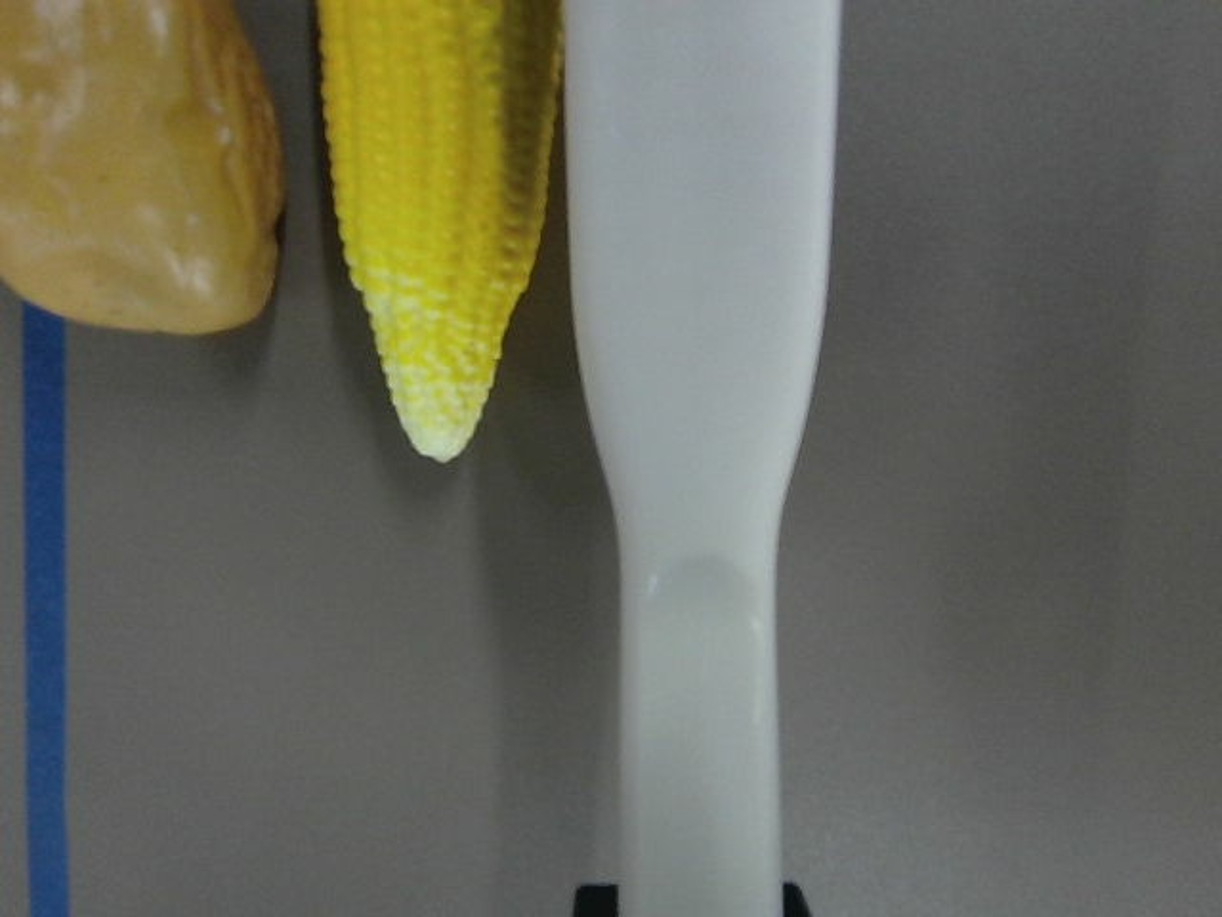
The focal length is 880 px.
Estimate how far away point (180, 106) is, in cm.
15.6
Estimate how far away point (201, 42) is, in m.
0.157
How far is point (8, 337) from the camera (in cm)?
20.3
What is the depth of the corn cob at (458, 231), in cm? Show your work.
True size ≈ 3.8 cm
Opposite edges: (340, 231), (539, 231)
Apparent size = 539 - 340 = 199 px
Depth = focal length × true size / apparent size = 880 × 3.8 / 199 = 16.8 cm
